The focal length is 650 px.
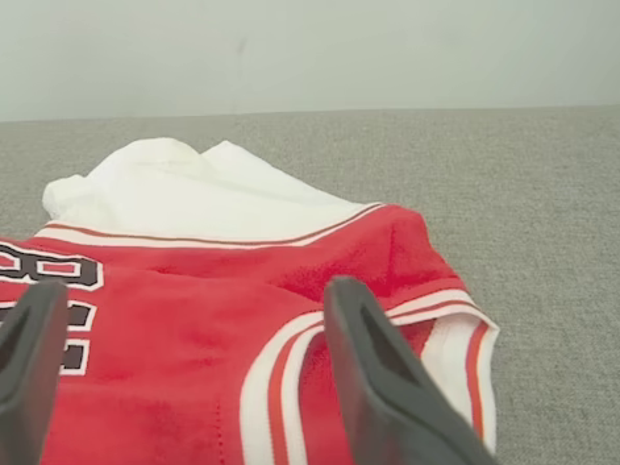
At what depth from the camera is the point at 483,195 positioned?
1.048 ft

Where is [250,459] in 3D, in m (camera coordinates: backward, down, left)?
(-0.158, 0.056, 0.015)

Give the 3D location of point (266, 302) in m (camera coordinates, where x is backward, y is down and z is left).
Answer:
(-0.213, 0.023, 0.014)

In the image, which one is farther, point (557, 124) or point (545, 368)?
point (557, 124)

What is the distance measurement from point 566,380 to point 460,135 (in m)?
0.188

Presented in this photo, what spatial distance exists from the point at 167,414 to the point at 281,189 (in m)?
0.170

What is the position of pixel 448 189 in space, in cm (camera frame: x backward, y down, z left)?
(-32.6, -2.1, -6.6)

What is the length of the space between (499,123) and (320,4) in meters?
0.220

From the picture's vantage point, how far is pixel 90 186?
30.3 cm

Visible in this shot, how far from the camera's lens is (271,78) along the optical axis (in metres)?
0.586

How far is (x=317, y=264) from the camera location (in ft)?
0.823

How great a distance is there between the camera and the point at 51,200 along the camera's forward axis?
301mm

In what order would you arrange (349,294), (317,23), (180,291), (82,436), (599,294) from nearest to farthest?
1. (349,294)
2. (82,436)
3. (180,291)
4. (599,294)
5. (317,23)

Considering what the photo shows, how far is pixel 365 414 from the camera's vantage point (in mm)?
87

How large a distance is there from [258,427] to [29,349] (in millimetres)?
88

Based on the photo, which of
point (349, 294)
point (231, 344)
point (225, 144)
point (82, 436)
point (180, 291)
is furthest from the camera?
point (225, 144)

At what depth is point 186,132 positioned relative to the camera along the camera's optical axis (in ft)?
1.323

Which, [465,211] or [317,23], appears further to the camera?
[317,23]

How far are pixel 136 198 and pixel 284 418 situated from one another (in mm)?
164

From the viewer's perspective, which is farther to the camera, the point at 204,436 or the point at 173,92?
the point at 173,92

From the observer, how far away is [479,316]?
235mm

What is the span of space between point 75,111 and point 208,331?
0.480 metres

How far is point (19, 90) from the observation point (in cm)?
60.2
